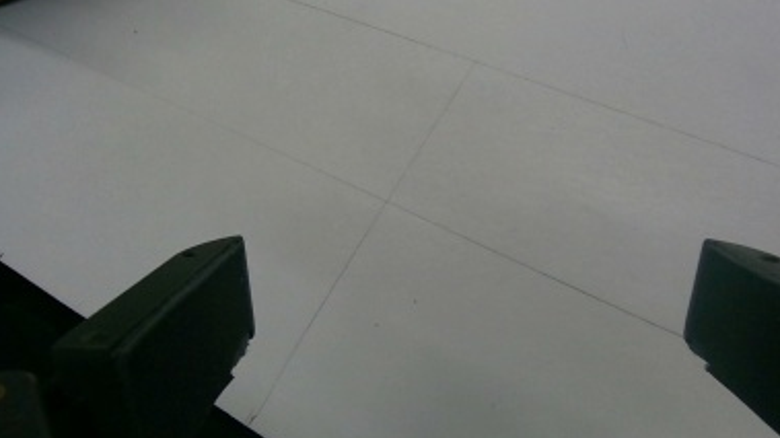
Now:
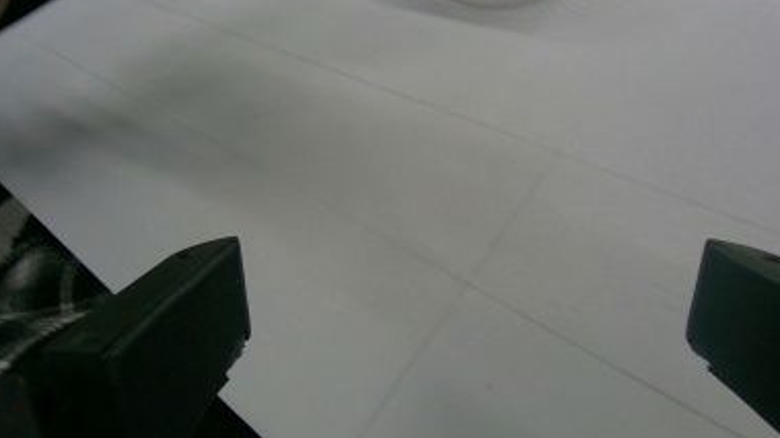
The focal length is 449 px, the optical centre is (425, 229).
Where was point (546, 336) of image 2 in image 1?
[466, 244]
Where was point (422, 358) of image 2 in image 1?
[341, 278]
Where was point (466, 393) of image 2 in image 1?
[388, 308]
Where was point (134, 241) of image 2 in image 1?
out of view
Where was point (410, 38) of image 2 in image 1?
out of view
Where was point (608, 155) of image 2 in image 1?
[522, 60]
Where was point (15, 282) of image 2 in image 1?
out of view
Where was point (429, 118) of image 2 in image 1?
[333, 25]
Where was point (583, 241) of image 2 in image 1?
[499, 148]
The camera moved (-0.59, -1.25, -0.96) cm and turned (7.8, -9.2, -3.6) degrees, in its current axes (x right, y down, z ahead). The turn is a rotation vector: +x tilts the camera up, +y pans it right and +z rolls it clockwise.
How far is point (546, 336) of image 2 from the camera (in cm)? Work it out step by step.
Match in image 1: (466, 244)
Lens distortion: small
Corrected for the turn = (466, 244) rotated by (-7.8, 9.2, 3.6) degrees = (539, 312)
Disparity in y = 312 − 336 = -24 px
Pixels from centre = 312 − 229 = 83 px
Depth = (focal length × move down − pixels from centre × move ahead) / disparity = (449 × (-1.25) − 83 × (-0.96)) / (-24) = (-561.25 − (-79.68)) / (-24) = -481.57 / (-24) = 20.1 cm
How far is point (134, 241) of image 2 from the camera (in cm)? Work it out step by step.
Match in image 1: out of view, so can't triangulate
Estimated depth ≈ 27.8 cm
